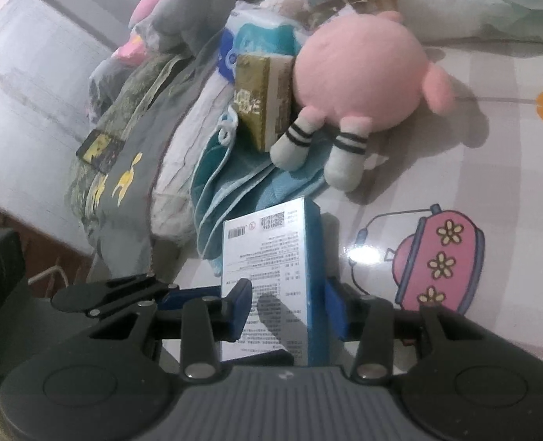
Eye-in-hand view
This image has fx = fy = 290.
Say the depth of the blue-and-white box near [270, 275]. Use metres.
It's roughly 0.144m from the lens.
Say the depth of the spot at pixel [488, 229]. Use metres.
It's roughly 0.114m from the lens.
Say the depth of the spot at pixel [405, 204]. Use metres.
It's roughly 0.150m from the lens.
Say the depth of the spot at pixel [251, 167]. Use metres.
It's roughly 0.210m from the lens.
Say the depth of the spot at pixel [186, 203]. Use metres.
It's roughly 0.240m from the lens.
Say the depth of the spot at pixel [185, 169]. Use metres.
It's roughly 0.247m from the lens.
